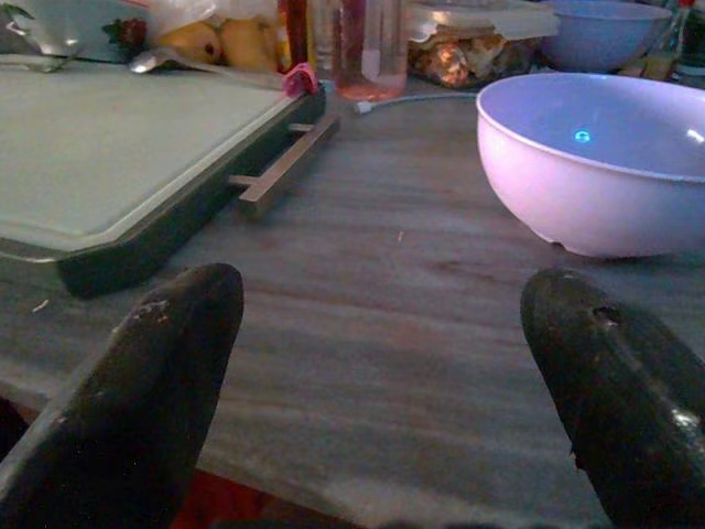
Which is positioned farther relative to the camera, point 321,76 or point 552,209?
point 321,76

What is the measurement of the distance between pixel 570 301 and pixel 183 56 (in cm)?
43.5

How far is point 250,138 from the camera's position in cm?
29.5

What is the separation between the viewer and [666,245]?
0.198 m

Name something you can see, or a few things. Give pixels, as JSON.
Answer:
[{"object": "bowl", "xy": [595, 153]}]

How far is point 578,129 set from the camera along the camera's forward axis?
0.270 m

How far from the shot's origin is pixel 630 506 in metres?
0.066

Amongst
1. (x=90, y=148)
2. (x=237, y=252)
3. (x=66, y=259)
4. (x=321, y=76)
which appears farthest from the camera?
(x=321, y=76)

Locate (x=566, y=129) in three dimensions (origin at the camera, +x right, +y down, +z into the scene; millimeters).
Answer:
(127, -82, 269)

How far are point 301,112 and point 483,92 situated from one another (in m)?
0.163

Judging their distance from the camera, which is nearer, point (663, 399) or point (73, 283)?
point (663, 399)

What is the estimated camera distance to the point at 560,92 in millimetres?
267

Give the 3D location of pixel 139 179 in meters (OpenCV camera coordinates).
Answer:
(-0.119, -0.049, 0.248)

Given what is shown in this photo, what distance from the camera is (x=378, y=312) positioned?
0.203 metres

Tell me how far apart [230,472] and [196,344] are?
95mm

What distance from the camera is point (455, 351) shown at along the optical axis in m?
0.186

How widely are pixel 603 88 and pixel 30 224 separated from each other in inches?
12.50

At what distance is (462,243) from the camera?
0.243 metres
